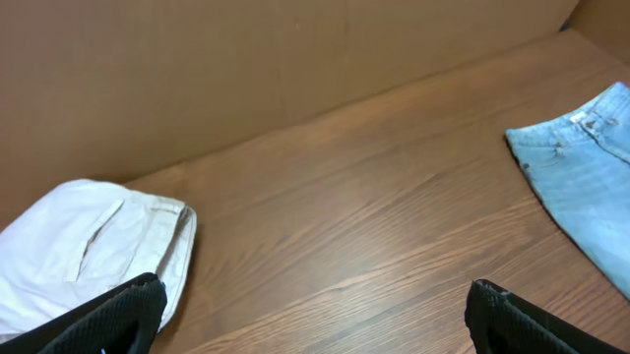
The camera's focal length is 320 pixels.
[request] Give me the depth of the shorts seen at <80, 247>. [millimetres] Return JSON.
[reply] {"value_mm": 458}
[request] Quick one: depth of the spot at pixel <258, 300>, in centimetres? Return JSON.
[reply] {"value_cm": 55.0}
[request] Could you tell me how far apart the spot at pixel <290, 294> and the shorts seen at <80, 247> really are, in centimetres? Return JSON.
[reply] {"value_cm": 32.8}
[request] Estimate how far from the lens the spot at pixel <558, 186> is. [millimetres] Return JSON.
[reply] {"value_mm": 632}
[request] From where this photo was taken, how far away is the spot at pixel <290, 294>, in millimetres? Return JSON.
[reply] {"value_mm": 552}
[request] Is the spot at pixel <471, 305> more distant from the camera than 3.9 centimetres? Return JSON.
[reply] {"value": true}
